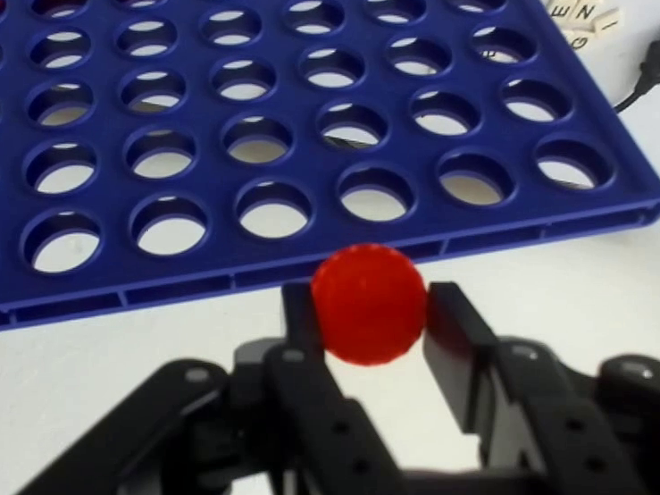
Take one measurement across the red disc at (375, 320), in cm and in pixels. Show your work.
True span ≈ 3.0 cm
Endpoints: (357, 244), (385, 362)
Span in the image = √((385 - 357)² + (362 - 244)²) = 121 px
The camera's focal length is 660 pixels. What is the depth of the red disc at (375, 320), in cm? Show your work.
Distance = focal length × true span / span in the image = 660 × 3.0 / 121 = 16.4 cm
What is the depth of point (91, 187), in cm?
22.1
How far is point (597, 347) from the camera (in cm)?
66.9
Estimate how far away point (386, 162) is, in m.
0.23
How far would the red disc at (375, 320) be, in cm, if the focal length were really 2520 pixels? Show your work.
Distance = focal length × true span / span in the image = 2520 × 3.0 / 121 = 62.5 cm
